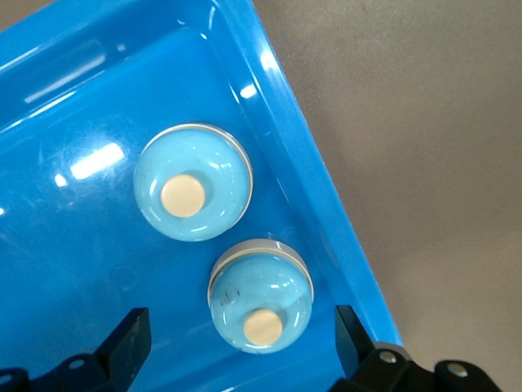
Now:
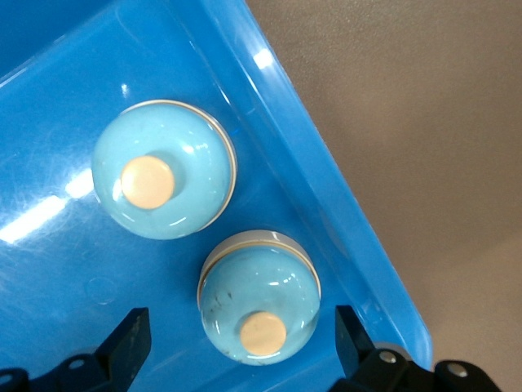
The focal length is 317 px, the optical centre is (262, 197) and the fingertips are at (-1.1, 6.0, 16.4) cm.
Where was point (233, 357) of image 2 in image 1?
[235, 345]
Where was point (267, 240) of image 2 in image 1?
[271, 249]
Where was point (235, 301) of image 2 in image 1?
[242, 299]
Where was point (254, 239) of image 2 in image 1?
[262, 247]
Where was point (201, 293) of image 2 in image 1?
[213, 288]
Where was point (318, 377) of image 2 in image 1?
[304, 370]
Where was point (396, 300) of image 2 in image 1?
[375, 305]
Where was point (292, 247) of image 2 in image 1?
[292, 255]
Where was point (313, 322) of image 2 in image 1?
[305, 321]
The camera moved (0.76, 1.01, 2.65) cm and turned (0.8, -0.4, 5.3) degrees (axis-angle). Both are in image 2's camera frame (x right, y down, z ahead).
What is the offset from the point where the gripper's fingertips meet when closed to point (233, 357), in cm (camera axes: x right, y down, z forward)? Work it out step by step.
Match in image 1: (235, 345)
Lens distortion: small
Without the rotation = (235, 345) rotated by (-0.8, 0.4, -5.3) degrees = (251, 352)
Parallax in x = 251 − 233 = 18 px
Pixels from centre = 251 − 262 = -11 px
Depth = (focal length × move right − pixels from centre × move ahead) ÷ parallax = (317 × 0.76 − (-11) × 2.65) ÷ 18 = (240.92 − (-29.15)) ÷ 18 = 270.07 ÷ 18 = 15.0 cm
Right of the camera = (x − centre x) × depth ÷ focal length = (233 − 262) × 15.0 ÷ 317 = -1.4 cm
Down from the camera = (y − centre y) × depth ÷ focal length = (357 − 197) × 15.0 ÷ 317 = 7.6 cm
From the fingertips = (right, down, depth) − fingertips = (-1.4, 7.6, 15.0) − (-1.1, 6.0, 16.4) = (-0.3, 1.6, -1.4) cm
If I closed now, would that point be between the fingertips? maybe
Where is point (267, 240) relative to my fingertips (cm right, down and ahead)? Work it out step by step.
Match in image 1: (271, 249)
Lens distortion: small
Without the rotation = (271, 249) rotated by (-0.8, 0.4, -5.3) degrees = (278, 252)
Parallax in y = 252 − 240 = 12 px
Pixels from centre = 252 − 197 = 55 px
Depth = (focal length × move down − pixels from centre × move ahead) ÷ parallax = (317 × 1.01 − 55 × 2.65) ÷ 12 = (320.17 − 145.75) ÷ 12 = 174.42 ÷ 12 = 14.5 cm
Right of the camera = (x − centre x) × depth ÷ focal length = (267 − 262) × 14.5 ÷ 317 = 0.2 cm
Down from the camera = (y − centre y) × depth ÷ focal length = (240 − 197) × 14.5 ÷ 317 = 2.0 cm
From the fingertips = (right, down, depth) − fingertips = (0.2, 2.0, 14.5) − (-1.1, 6.0, 16.4) = (1.3, -4.0, -1.9) cm
If I closed now, would that point be between the fingertips? no
